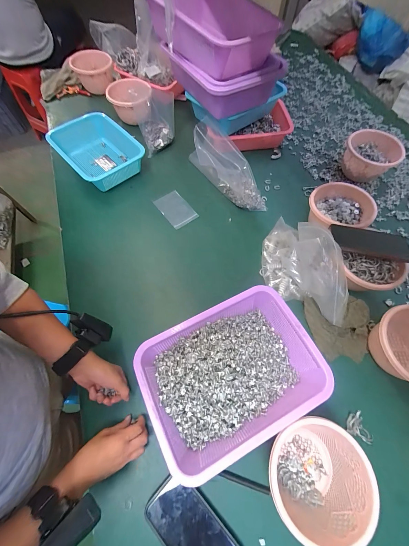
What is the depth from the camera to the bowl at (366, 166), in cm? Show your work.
Opposite edges: (342, 155), (405, 155)
True span parallel to the image plane ~ 18.4 cm
Span in pixels = 405 - 342 = 63 px
Focal length ~ 220 px
Depth = focal length * true span / span in pixels = 220 * 18.4 / 63 = 64.3 cm
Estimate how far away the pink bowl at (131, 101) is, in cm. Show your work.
Opposite edges: (128, 78), (128, 125)
True span parallel to the image plane ~ 16.3 cm
Span in pixels = 125 - 78 = 47 px
Depth = focal length * true span / span in pixels = 220 * 16.3 / 47 = 76.3 cm
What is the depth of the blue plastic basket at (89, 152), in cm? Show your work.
Opposite edges: (71, 120), (129, 178)
True span parallel to the image plane ~ 25.2 cm
Span in pixels = sqrt((129 - 71)**2 + (178 - 120)**2) = 82 px
Depth = focal length * true span / span in pixels = 220 * 25.2 / 82 = 67.6 cm
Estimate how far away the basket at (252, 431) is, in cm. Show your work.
Opposite edges: (153, 429), (304, 328)
True span parallel to the image plane ~ 34.4 cm
Span in pixels = sqrt((304 - 153)**2 + (429 - 328)**2) = 182 px
Depth = focal length * true span / span in pixels = 220 * 34.4 / 182 = 41.6 cm
